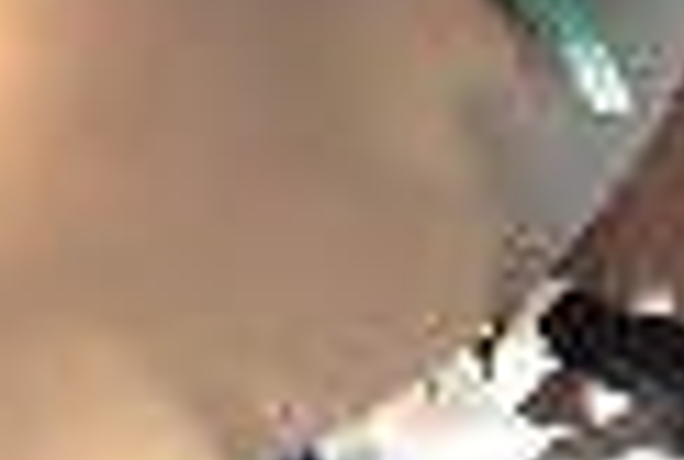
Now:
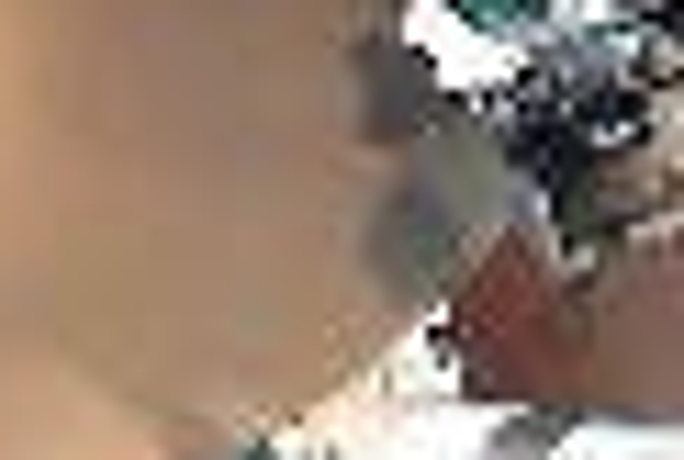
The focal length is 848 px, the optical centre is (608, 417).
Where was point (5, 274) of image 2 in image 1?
[71, 262]
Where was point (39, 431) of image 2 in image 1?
[89, 416]
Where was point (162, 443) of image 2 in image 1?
[210, 438]
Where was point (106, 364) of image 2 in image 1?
[161, 355]
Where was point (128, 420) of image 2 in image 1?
[178, 412]
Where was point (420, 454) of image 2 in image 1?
out of view
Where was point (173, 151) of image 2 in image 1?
[245, 152]
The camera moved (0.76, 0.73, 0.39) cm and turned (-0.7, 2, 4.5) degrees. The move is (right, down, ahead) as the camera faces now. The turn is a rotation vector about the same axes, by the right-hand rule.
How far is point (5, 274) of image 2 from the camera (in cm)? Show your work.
In image 1: (71, 262)
Lens distortion: too large to triangulate
Estimated depth: about 26.2 cm
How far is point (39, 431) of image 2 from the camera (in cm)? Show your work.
In image 1: (89, 416)
Lens distortion: too large to triangulate
Estimated depth: about 28.1 cm
